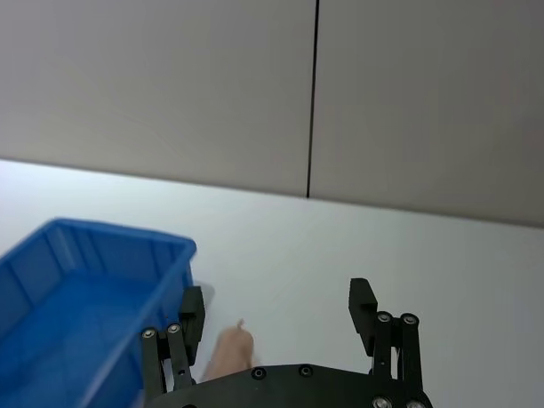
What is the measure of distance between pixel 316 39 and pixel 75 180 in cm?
46.3

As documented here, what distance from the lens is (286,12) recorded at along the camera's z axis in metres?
0.425

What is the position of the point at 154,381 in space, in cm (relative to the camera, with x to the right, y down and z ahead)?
(-4.3, 6.5, 12.6)

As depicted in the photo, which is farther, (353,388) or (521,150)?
(521,150)

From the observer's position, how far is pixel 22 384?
0.297 m

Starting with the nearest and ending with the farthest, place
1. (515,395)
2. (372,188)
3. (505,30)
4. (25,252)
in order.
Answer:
(515,395) < (25,252) < (505,30) < (372,188)

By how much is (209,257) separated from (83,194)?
0.277 meters

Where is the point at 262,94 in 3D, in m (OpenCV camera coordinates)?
(-0.013, -0.152, 0.487)

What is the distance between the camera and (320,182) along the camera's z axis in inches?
21.09

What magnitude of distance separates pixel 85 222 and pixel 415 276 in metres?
0.374

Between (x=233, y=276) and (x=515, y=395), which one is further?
(x=233, y=276)

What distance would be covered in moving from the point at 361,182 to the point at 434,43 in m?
0.200

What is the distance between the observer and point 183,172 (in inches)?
23.32

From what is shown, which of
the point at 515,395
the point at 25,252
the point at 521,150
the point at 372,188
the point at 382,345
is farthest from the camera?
the point at 372,188

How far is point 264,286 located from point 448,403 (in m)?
0.200

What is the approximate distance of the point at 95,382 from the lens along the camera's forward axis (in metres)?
0.228

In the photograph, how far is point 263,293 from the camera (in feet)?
1.265

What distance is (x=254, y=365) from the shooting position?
0.314 meters

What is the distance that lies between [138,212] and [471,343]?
449mm

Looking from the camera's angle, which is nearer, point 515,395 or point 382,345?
point 382,345

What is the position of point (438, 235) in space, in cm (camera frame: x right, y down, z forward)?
(22.1, 4.1, 46.6)

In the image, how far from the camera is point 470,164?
0.459 metres

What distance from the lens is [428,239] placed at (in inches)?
18.08
